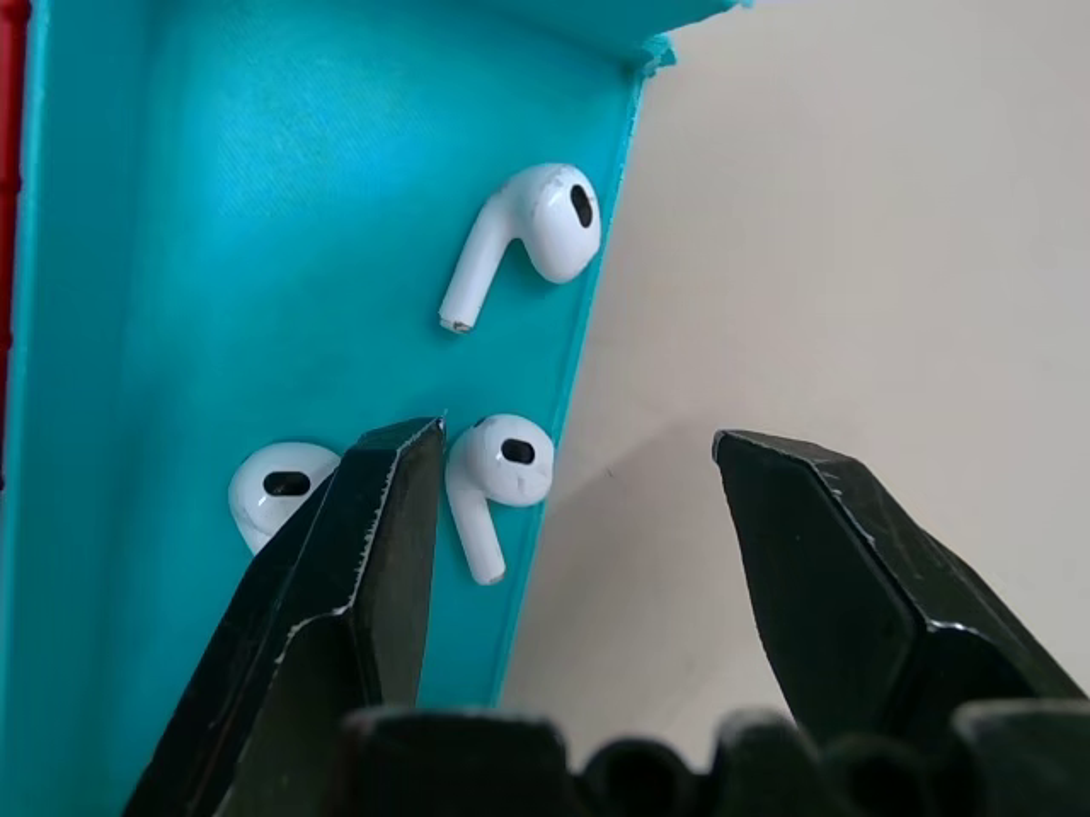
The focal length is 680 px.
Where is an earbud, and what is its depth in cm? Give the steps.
Pixel: (501, 460)
Opposite edges: (462, 540), (527, 421)
Size in the image = sqrt((527 - 462)^2 + (540 - 421)^2) = 136 px
Real size ≈ 2.3 cm
Depth = focal length * real size / size in the image = 680 * 2.3 / 136 = 11.5 cm
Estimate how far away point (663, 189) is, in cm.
11.3
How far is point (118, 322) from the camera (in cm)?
10.0
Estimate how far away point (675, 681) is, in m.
0.122
